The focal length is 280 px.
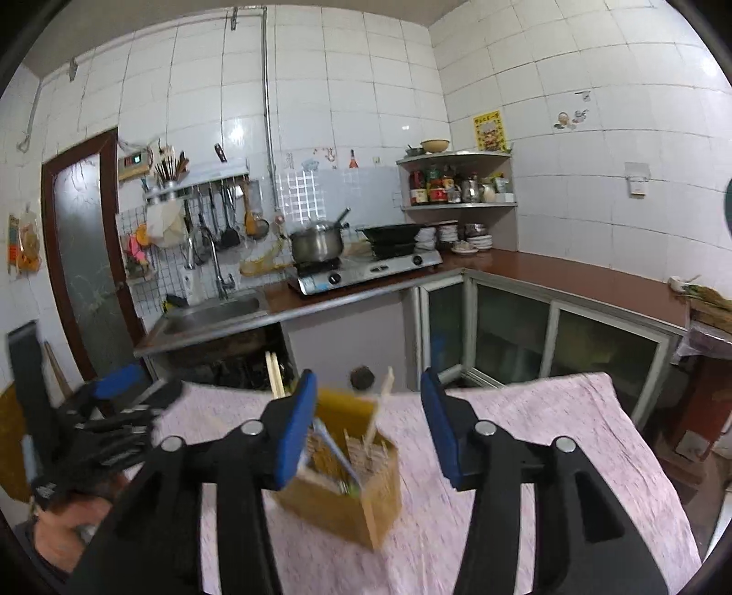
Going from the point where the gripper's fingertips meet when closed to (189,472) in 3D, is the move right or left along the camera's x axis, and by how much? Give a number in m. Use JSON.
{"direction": "left", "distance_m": 0.051}

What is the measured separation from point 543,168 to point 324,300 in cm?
145.3

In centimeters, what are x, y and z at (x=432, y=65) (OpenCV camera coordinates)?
(53.0, -190.6, 164.2)

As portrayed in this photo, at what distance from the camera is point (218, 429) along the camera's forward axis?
1.438 feet

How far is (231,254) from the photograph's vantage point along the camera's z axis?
1.361 metres

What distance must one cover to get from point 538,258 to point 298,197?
1.437m

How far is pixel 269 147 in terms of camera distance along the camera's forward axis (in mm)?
1347

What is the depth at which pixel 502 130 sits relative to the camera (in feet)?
4.741

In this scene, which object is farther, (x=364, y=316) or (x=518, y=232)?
(x=518, y=232)

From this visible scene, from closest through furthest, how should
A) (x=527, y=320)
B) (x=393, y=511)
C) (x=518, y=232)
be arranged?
(x=393, y=511) → (x=527, y=320) → (x=518, y=232)

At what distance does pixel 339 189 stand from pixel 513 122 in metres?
1.211

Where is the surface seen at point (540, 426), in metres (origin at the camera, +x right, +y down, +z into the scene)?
(0.279, 0.202, 0.357)

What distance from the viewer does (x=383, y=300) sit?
128.3 cm

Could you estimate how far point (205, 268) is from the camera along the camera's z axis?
4.396ft

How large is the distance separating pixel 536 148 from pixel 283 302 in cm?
164.8

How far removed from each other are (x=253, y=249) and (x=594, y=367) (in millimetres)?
1732

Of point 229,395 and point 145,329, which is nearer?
point 229,395

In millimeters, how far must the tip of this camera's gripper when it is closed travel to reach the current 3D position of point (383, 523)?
227

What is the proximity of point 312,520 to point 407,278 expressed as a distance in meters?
1.113

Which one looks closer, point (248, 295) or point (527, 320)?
point (527, 320)

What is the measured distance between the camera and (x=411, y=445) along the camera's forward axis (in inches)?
15.23

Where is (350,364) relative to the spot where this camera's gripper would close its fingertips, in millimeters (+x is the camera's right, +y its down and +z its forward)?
(-78, 261, 1159)

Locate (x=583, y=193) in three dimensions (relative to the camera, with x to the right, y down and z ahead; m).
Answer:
(1.177, -0.581, 1.108)

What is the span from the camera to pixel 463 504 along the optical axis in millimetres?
269

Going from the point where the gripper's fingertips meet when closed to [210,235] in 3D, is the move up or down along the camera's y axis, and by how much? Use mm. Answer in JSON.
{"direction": "up", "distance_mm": 358}

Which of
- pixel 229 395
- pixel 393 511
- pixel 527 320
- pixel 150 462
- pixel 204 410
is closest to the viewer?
pixel 150 462

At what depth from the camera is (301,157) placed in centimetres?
145.5
